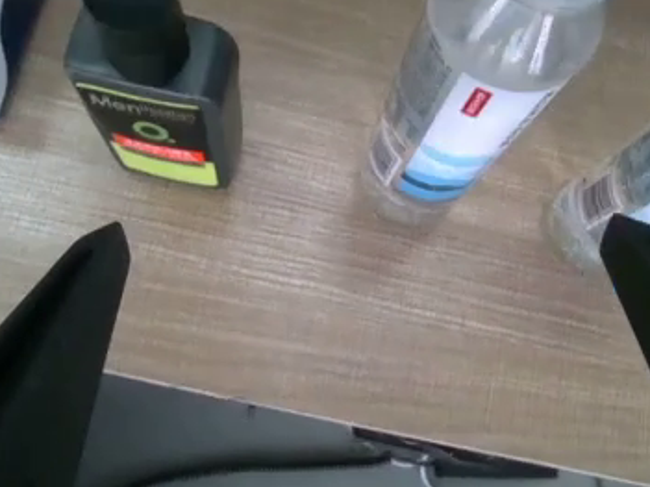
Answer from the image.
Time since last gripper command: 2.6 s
Input: How far is the spot at pixel (173, 93) from me, looking through this camera (m)? Digits only.
Output: 0.236
Input: More than 0.18 meters between the camera and the spot at (154, 97)? (Y/N)
Output: Y
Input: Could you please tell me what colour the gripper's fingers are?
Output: The gripper's fingers are black.
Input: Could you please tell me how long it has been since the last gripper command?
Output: It has been 2.6 s since the last gripper command.
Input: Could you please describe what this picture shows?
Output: A gripper's two fingers are seen above a tabletop holding a small dark bottle and two clear bottles with labels, with part of another object at the upper left edge.
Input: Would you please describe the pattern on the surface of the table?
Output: The table has a streaky, wood-grain pattern.
